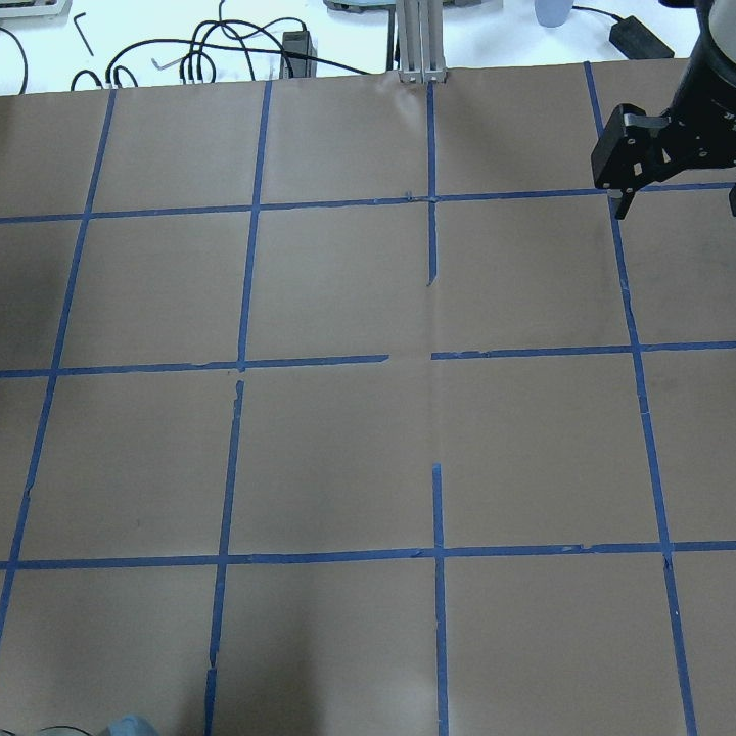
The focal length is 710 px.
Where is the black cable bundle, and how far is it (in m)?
(288, 40), 1.208 m
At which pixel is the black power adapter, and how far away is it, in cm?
(634, 39), 114.7 cm
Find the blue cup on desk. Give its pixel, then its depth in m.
(551, 13), 1.188 m
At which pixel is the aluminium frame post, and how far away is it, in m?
(420, 23), 0.970 m
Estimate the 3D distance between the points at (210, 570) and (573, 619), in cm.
39.8
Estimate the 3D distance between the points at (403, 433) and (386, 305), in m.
0.18
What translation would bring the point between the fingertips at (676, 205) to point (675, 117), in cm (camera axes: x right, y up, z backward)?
-3.9, 3.2, 10.7
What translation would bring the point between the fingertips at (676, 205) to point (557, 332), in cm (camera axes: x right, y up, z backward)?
-2.9, -8.3, -32.9
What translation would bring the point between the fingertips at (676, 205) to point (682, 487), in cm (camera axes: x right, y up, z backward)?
9.4, -26.0, -24.1
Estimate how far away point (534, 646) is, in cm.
73.9
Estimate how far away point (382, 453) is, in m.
0.83
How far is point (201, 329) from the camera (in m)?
0.92
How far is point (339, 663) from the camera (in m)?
0.74
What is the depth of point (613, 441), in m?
0.83
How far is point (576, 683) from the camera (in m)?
0.72
